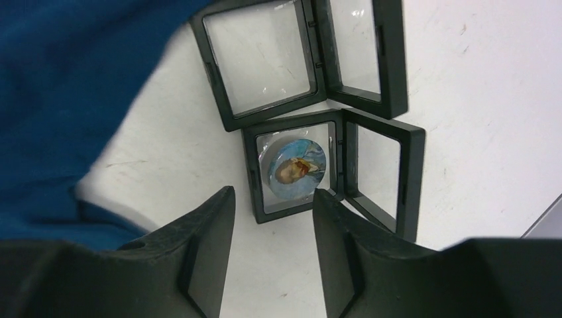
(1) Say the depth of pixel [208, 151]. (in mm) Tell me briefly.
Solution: Looks like 177 mm.
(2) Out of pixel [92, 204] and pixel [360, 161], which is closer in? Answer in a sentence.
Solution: The nearer one is pixel [92, 204].
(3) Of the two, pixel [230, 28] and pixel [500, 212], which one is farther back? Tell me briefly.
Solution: Farther: pixel [500, 212]
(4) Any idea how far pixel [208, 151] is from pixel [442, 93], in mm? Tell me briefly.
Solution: Around 186 mm.
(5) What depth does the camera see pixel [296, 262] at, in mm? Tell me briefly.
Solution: Estimated at 230 mm.
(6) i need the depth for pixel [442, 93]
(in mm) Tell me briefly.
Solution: 227 mm, roughly.
